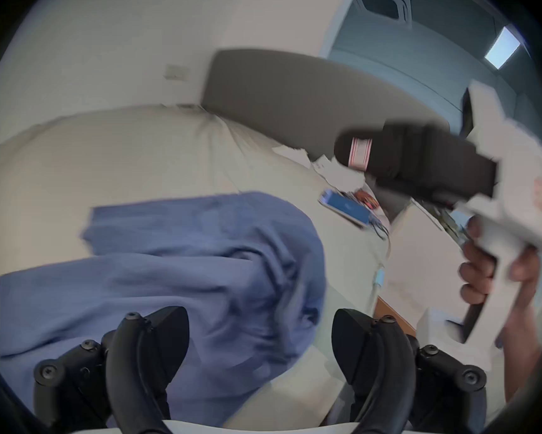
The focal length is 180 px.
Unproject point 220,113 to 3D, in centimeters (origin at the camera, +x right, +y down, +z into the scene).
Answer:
(-34.2, -72.5, 107.8)

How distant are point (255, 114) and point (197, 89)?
2.118 ft

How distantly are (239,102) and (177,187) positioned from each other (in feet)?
3.034

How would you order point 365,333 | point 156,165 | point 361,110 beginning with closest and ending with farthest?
point 365,333
point 156,165
point 361,110

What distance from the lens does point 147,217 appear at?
0.220 meters

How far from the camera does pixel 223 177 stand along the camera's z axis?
1.280 feet

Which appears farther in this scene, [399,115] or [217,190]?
[399,115]

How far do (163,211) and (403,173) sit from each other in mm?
295

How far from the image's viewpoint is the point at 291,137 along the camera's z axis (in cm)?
83.8

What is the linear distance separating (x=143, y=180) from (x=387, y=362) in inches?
15.56

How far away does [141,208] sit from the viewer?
0.750 ft

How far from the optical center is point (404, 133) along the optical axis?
9.8cm

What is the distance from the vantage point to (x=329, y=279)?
0.883 ft

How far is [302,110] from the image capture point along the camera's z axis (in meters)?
0.754

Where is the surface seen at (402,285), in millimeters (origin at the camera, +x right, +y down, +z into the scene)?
(706, 349, 739)

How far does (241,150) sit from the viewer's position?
573 mm

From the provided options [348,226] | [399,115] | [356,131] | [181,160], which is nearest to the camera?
[356,131]

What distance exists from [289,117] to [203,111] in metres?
0.584

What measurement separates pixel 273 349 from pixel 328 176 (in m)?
0.664

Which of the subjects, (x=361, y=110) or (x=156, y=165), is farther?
(x=361, y=110)

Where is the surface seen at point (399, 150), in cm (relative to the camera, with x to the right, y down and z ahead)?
(9.4, -4.9, 10.4)

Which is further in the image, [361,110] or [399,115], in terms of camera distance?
[361,110]

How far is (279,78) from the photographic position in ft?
2.476
